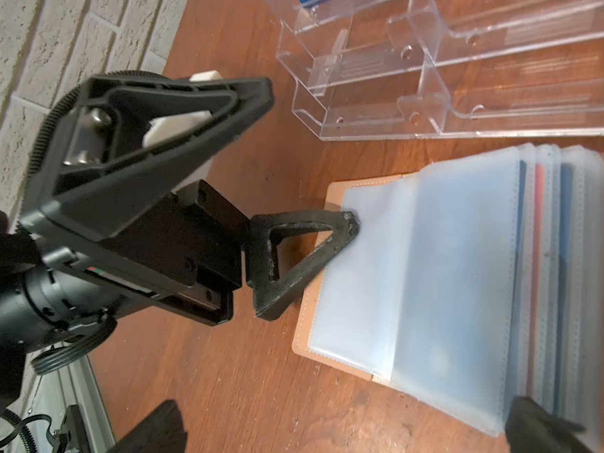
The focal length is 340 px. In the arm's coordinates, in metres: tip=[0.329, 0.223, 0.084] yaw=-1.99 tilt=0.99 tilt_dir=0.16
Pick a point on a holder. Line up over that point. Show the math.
Holder: at (455, 271)
Spot straight below the gripper: (427, 400)
Offset right in the picture ≈ 0.015 m
Offset up in the picture ≈ 0.045 m
Picture right, in the arm's axes = (cos(yaw), sin(yaw)) = (cos(-1.99), sin(-1.99)) = (-0.407, -0.913)
Picture up, in the arm's axes = (-sin(yaw), cos(yaw)) = (0.913, -0.407)
Move = offset right × picture right + offset up × picture up = 0.015 × (-0.407, -0.913) + 0.045 × (0.913, -0.407) = (0.035, -0.032) m
Target = tip + move = (0.329, 0.223) + (0.035, -0.032) = (0.364, 0.191) m
Length of the move = √(0.035² + (-0.032)²) = 0.047 m
Lined up before moving (within 0.02 m)? 0.047 ≥ 0.02, so no
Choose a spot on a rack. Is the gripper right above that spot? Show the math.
Rack: at (559, 62)
Spot straight below the gripper: (427, 400)
Offset right in the picture ≈ 0.060 m
Offset up in the picture ≈ 0.128 m
Picture right, in the arm's axes = (cos(yaw), sin(yaw)) = (cos(-1.99), sin(-1.99)) = (-0.407, -0.913)
Picture up, in the arm's axes = (-sin(yaw), cos(yaw)) = (0.913, -0.407)
Move = offset right × picture right + offset up × picture up = 0.060 × (-0.407, -0.913) + 0.128 × (0.913, -0.407) = (0.092, -0.107) m
Target = tip + move = (0.329, 0.223) + (0.092, -0.107) = (0.421, 0.116) m
Length of the move = √(0.092² + (-0.107)²) = 0.141 m
Lined up (within 0.02 m)? 0.141 ≥ 0.02, so no
